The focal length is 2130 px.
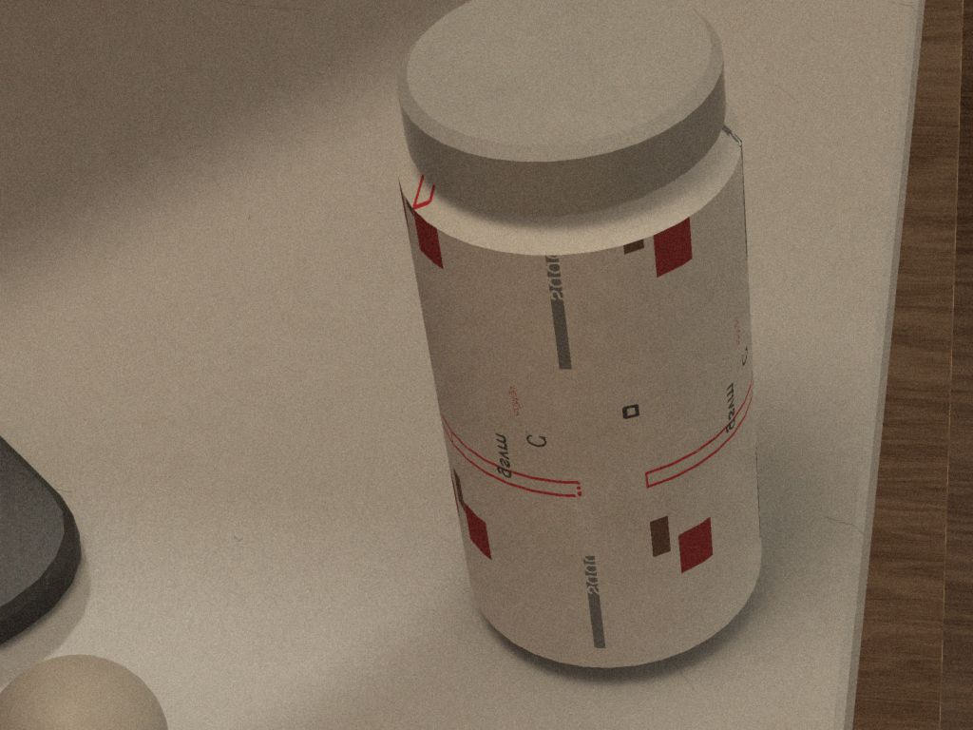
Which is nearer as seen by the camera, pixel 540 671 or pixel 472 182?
pixel 472 182

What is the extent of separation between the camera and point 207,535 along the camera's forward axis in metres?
0.49

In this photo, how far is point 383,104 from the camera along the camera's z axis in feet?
2.02

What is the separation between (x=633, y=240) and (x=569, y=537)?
7.2cm

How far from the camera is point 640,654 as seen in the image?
43.5 cm

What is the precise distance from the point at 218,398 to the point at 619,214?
185 millimetres

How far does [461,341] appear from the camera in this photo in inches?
15.47

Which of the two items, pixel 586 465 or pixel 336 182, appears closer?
pixel 586 465

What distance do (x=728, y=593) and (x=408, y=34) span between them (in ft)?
0.87

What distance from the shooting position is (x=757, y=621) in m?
0.45

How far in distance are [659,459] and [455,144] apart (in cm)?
7.7

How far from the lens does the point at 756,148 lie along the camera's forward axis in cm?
57.9

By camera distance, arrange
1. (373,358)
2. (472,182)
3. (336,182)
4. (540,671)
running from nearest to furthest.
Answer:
(472,182), (540,671), (373,358), (336,182)

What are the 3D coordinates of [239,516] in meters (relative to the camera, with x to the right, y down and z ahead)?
(-0.057, 0.035, 0.493)

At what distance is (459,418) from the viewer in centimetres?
41.1

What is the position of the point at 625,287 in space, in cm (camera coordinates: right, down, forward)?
(2.4, -1.4, 37.3)

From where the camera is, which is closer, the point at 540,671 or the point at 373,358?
the point at 540,671

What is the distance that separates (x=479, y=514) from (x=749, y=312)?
68 mm

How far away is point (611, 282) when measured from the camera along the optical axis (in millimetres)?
372

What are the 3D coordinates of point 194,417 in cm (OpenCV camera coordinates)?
(-7.2, 1.3, 52.1)

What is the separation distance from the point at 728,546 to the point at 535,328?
3.03 inches

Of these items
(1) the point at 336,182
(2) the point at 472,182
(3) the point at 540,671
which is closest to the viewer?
(2) the point at 472,182

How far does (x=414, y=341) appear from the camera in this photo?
0.53 meters
